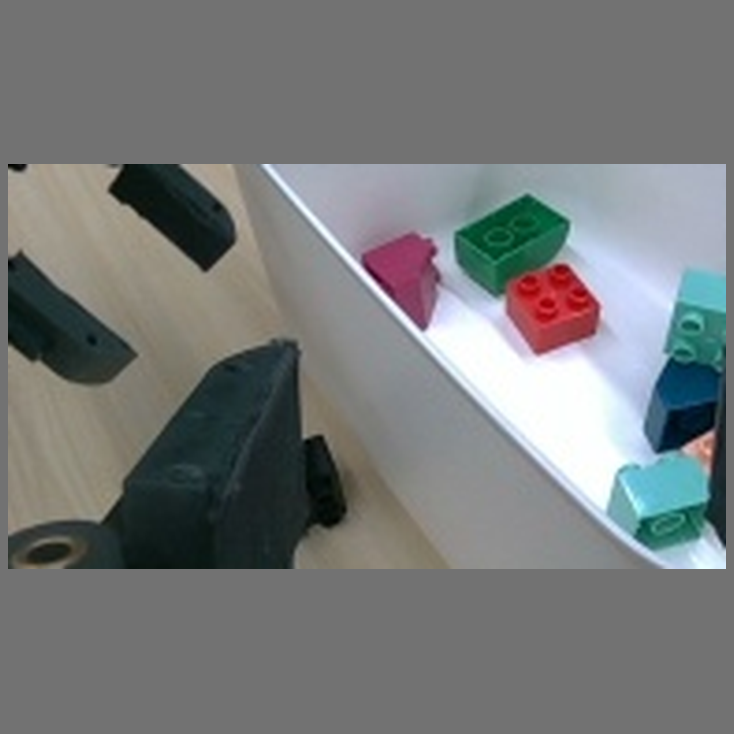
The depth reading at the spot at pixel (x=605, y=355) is 35.8 cm.
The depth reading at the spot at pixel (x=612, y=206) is 38.0 cm.
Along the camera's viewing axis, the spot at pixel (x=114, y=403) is 37.8 cm out.
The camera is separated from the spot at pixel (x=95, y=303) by 42.1 cm.
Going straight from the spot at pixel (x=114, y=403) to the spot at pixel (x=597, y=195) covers 24.7 cm.
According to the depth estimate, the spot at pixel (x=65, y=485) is 35.2 cm from the camera.
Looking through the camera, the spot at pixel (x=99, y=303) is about 42.1 cm away.
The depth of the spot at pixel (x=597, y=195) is 38.4 cm.
